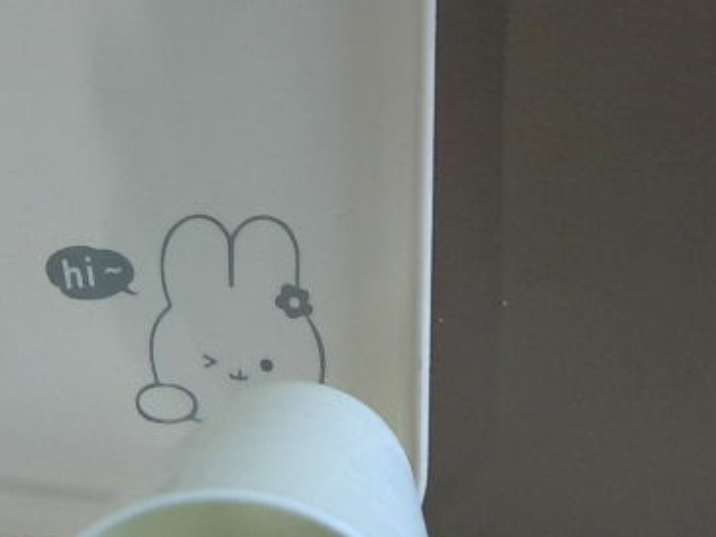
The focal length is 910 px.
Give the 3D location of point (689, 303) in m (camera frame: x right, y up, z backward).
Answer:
(0.085, -0.009, -0.234)

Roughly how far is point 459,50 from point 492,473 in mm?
115

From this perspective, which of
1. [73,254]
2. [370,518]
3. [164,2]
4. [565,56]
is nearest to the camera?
[370,518]

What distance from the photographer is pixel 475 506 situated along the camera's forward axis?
257 millimetres

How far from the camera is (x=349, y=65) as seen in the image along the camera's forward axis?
24.0 cm

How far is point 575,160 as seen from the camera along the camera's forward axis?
0.23 metres

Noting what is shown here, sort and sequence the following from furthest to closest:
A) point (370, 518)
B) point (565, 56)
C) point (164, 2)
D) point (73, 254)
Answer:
point (73, 254)
point (164, 2)
point (565, 56)
point (370, 518)

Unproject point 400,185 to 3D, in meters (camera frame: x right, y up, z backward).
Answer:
(0.011, 0.022, -0.243)

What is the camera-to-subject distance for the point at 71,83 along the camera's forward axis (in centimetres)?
26.0

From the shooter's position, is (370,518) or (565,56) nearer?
(370,518)

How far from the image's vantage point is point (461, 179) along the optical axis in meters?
0.24

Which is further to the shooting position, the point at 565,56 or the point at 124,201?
the point at 124,201

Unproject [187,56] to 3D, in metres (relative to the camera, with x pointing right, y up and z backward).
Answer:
(-0.047, 0.059, -0.250)

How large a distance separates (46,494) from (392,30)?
0.18m

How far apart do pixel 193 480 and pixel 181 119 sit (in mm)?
114

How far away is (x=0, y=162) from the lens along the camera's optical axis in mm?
270

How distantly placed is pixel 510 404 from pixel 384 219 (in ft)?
0.20

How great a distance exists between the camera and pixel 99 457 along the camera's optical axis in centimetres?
28.0

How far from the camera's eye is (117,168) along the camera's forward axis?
0.859 feet

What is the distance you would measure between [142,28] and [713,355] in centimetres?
17.7

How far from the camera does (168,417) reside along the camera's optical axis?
272 mm

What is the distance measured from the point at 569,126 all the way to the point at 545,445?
0.09 metres

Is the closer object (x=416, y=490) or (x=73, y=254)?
(x=416, y=490)
